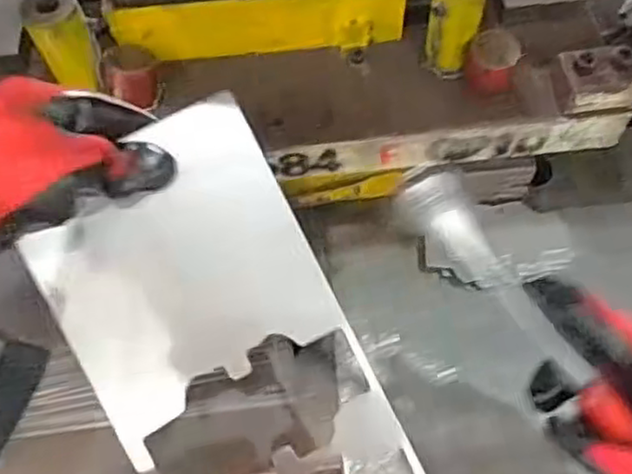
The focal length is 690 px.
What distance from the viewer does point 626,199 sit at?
0.674m

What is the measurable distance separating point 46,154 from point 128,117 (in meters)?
0.048

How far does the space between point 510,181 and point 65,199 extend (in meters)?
0.408

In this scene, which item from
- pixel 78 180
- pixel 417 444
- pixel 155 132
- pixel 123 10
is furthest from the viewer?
pixel 417 444

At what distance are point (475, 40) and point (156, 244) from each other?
0.312 meters

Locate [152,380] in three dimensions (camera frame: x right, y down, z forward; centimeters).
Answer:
(-7.7, 6.7, 34.4)

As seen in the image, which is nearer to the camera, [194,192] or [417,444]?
[194,192]

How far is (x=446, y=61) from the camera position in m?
0.540

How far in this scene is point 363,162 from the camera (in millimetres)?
555

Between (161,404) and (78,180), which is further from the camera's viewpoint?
(161,404)

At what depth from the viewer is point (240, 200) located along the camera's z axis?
347 millimetres

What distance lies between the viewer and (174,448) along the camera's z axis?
1.855 ft

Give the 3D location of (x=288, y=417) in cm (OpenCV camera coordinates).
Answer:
(-2.1, 14.3, 58.2)

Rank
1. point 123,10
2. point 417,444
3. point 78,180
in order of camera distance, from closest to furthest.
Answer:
point 78,180
point 123,10
point 417,444

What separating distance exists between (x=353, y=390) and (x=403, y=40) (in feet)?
0.977

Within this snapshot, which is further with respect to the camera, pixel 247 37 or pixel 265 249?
pixel 247 37

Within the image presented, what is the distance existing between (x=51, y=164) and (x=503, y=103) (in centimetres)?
37.2

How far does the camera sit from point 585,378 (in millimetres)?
315

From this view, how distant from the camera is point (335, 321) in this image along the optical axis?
35.7cm

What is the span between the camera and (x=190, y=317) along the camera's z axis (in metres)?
0.348

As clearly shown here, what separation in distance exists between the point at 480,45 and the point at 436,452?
32.3cm

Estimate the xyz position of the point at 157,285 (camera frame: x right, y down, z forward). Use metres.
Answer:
(-0.076, 0.022, 0.343)

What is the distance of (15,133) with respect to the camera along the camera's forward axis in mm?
284
